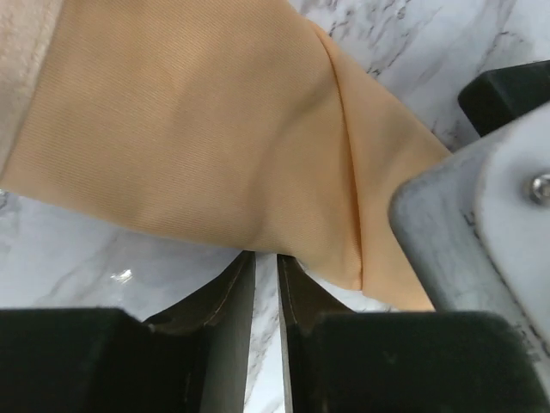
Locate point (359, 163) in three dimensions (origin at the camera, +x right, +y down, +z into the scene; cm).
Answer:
(3.2, -1.9, 13.1)

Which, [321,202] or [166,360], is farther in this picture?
[321,202]

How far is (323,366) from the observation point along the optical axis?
0.033 m

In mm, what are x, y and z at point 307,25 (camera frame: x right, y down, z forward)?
(10, -59, 107)

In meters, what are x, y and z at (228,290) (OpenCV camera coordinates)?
(-0.014, 0.024, 0.099)

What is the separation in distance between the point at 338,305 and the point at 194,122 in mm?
62

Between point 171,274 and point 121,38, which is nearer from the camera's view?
point 121,38

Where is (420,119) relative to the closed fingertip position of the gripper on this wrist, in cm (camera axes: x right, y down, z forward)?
(7.7, -6.4, 1.6)

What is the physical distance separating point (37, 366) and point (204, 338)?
0.144ft

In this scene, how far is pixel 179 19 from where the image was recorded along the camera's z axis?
0.084 meters

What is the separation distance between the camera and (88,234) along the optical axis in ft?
0.392

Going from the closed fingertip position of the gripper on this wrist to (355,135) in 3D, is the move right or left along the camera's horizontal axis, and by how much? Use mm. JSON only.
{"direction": "right", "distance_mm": 36}

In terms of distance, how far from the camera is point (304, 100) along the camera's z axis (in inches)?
4.42

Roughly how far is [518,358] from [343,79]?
0.105 metres

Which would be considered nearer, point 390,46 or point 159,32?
point 159,32

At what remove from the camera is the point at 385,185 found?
0.466 ft

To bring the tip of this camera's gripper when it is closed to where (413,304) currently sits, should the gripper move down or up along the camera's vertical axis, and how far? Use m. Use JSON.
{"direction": "down", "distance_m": 0.031}

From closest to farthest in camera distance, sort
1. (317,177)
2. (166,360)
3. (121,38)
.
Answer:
1. (166,360)
2. (121,38)
3. (317,177)

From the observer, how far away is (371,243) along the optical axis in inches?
5.97

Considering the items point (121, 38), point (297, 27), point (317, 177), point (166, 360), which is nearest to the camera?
point (166, 360)

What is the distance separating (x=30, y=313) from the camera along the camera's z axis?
34 mm

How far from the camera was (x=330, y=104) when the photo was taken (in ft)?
0.389

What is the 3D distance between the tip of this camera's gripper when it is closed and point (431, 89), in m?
0.112

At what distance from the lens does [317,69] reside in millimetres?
110

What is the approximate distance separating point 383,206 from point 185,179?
0.287 ft

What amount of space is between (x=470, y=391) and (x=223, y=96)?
90mm

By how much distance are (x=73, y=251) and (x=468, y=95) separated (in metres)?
0.142
